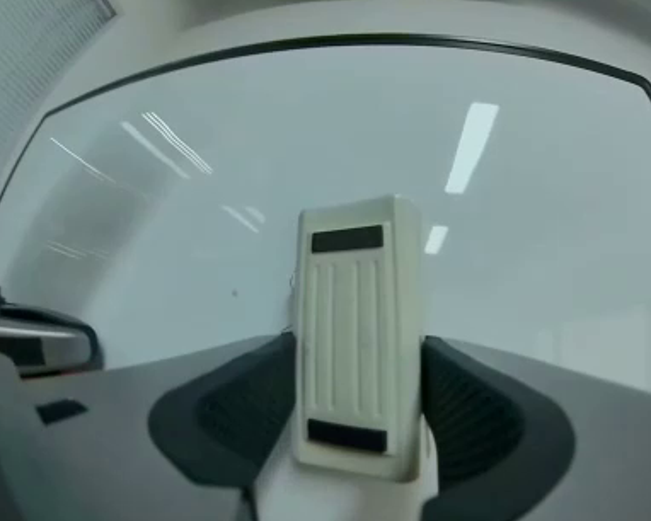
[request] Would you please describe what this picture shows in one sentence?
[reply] A gripper with dark pads holds an off-white ribbed block, which looks like an eraser, in front of a glossy white board with a dark edge that reflects some lights.
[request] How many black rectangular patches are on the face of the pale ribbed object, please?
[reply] Two black patches
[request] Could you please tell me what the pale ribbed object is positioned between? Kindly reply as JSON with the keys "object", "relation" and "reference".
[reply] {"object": "pale ribbed object", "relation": "between", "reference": "gripper fingers"}
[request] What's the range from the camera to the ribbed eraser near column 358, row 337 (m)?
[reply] I'd estimate 0.110 metres.
